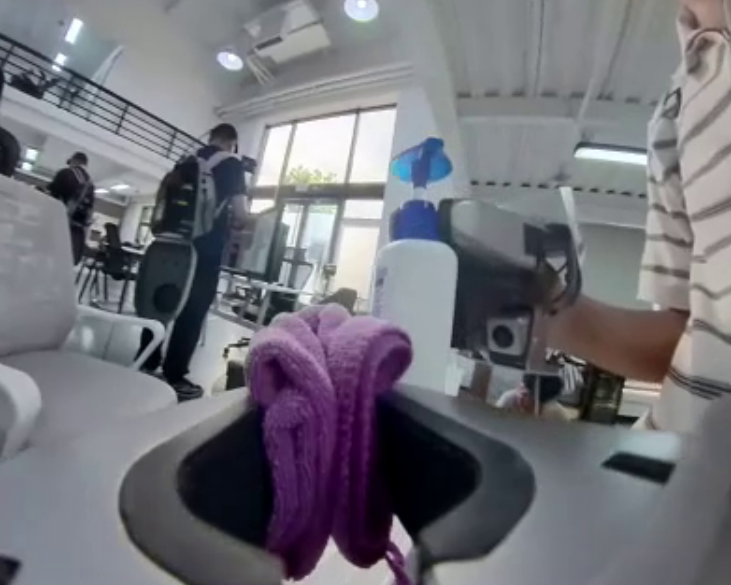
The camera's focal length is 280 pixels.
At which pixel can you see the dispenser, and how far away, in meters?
(419, 296), 0.14m
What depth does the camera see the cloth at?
About 0.08m
